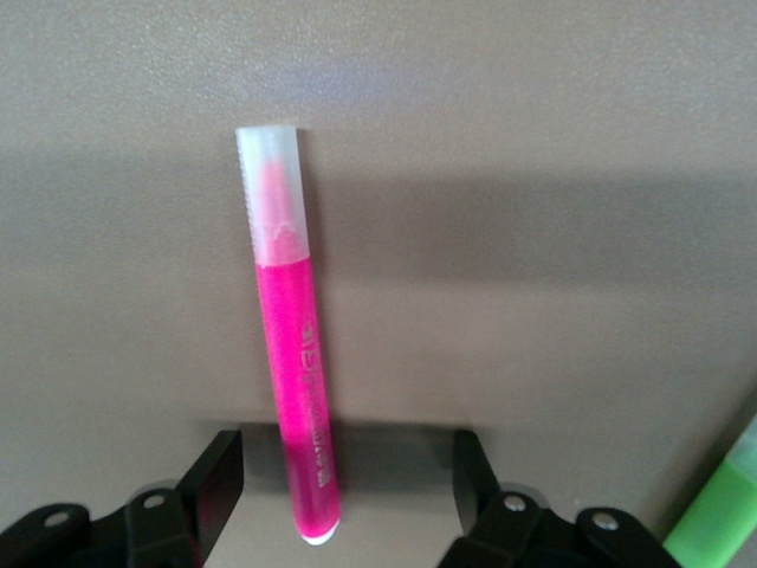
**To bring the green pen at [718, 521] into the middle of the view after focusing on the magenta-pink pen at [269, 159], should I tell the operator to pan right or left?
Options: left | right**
right

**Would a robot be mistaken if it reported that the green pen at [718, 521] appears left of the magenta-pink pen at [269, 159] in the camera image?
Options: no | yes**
yes

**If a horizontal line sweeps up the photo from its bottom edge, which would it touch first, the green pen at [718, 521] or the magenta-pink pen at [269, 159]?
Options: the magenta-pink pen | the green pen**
the green pen

